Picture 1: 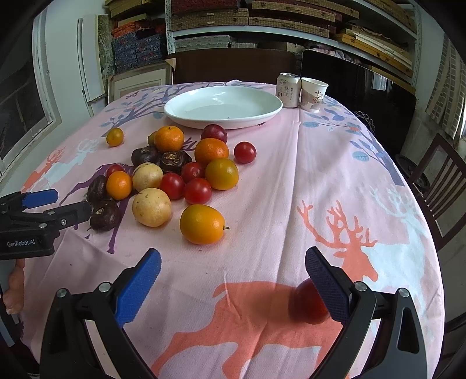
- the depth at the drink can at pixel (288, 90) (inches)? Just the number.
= 14.7
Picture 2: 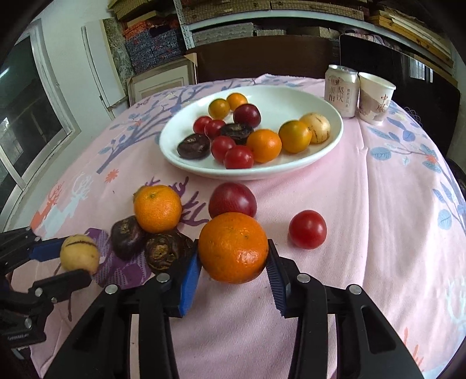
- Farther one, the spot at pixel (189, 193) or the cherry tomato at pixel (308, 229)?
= spot at pixel (189, 193)
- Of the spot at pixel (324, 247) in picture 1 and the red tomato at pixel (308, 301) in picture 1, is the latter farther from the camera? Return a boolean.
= false
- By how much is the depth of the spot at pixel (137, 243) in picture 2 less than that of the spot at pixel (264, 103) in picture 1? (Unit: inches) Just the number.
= 9.1
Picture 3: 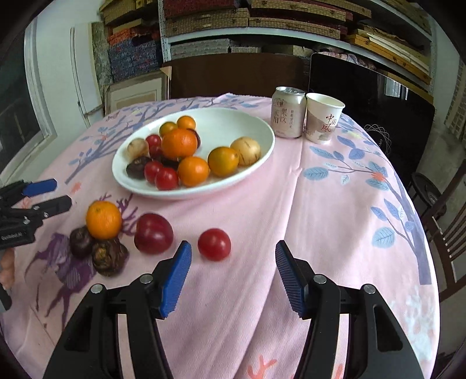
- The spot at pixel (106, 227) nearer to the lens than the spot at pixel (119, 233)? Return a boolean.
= true
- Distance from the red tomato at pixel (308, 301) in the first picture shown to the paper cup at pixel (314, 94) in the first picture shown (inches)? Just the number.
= 17.3
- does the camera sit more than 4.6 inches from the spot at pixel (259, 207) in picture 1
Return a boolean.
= true
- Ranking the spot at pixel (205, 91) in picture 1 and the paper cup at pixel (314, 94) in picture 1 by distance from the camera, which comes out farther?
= spot at pixel (205, 91) in picture 1
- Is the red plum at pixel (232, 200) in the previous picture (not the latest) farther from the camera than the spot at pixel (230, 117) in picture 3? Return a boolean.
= false
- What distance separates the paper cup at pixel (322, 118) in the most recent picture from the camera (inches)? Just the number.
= 10.0
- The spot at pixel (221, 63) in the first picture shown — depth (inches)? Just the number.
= 37.2
